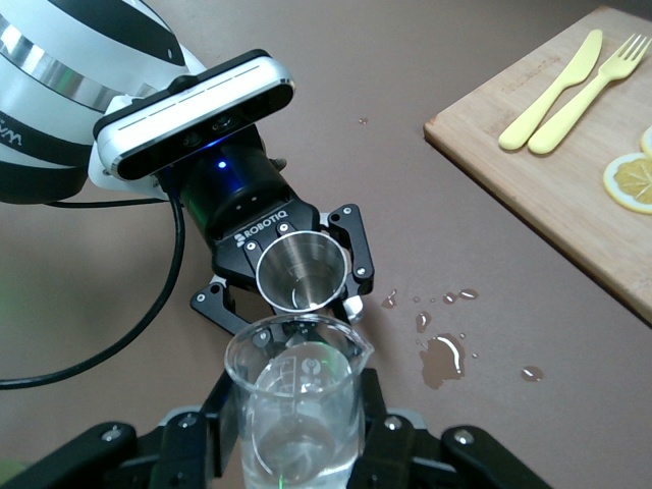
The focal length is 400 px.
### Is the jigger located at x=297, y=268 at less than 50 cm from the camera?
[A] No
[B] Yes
B

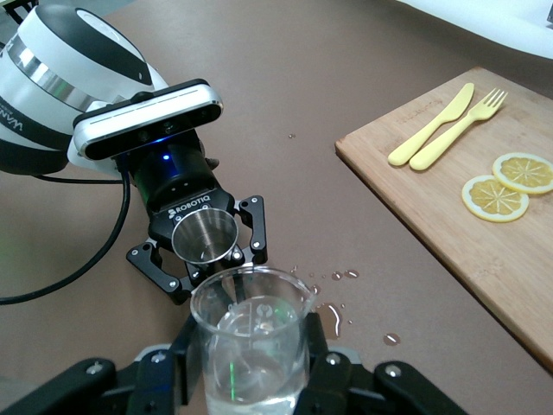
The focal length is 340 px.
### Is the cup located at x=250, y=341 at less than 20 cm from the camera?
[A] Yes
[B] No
A

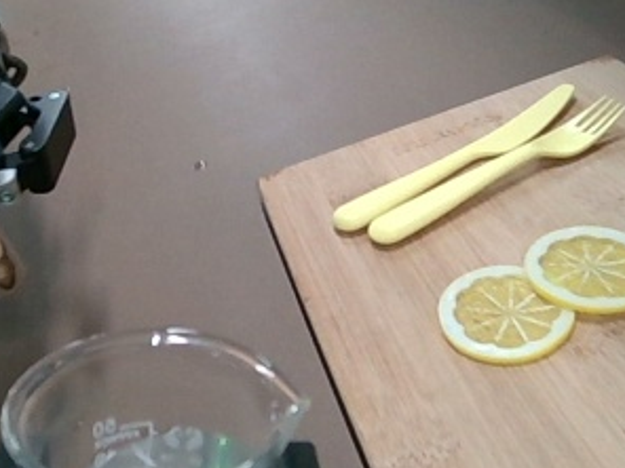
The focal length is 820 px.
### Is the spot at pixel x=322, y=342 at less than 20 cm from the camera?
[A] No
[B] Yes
A

